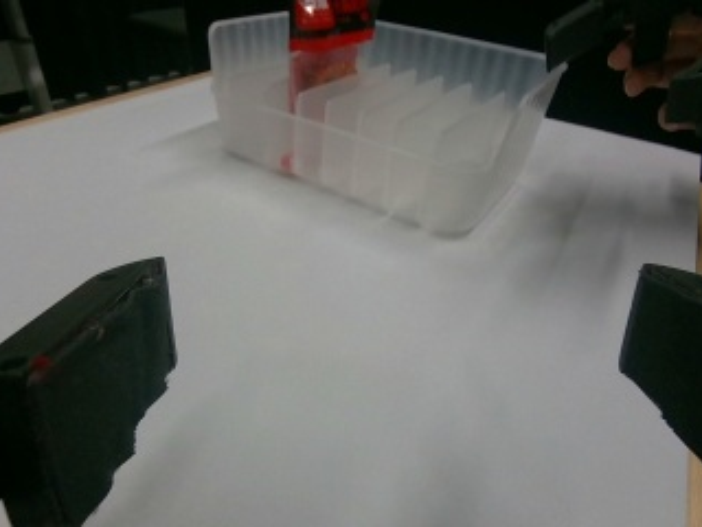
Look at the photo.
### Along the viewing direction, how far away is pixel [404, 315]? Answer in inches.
9.7 in.

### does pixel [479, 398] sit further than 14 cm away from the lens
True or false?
True.

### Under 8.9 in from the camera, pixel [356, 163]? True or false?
False.

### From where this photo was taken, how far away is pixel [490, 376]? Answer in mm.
217 mm.

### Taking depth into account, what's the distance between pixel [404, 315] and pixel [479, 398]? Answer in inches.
2.3 in.

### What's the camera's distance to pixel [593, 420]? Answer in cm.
20.1 cm.

